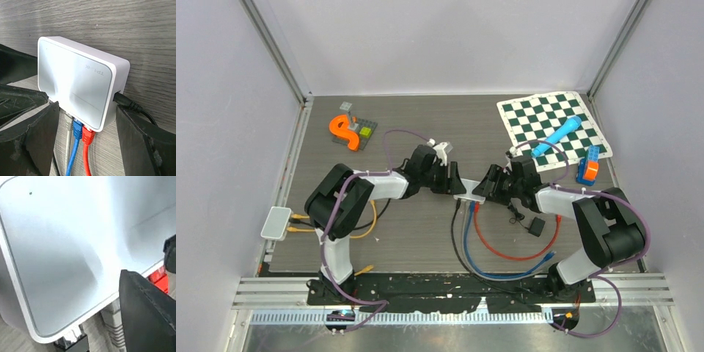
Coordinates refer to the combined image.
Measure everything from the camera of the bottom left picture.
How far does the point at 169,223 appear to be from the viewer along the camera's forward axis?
0.610ft

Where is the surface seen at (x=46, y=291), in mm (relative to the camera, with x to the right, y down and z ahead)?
(-16, 10, 145)

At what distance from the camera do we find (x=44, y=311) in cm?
14.6

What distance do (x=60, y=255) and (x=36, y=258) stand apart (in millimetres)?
10

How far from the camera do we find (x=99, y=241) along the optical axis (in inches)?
6.20

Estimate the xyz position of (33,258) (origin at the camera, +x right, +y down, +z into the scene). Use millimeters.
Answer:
(-20, -2, 138)

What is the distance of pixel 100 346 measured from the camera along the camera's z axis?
204 mm

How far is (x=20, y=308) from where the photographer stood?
0.139 meters

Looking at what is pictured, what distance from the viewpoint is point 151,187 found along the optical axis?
17.3cm

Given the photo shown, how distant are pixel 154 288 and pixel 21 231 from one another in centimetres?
4.9

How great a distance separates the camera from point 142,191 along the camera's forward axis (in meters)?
0.169

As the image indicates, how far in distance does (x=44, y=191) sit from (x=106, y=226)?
1.34 inches

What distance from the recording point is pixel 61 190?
140 millimetres

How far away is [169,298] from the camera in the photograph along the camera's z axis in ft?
0.371

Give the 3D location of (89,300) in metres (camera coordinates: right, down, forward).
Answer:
(0.000, 0.014, 0.160)

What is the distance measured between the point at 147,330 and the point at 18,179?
64 mm
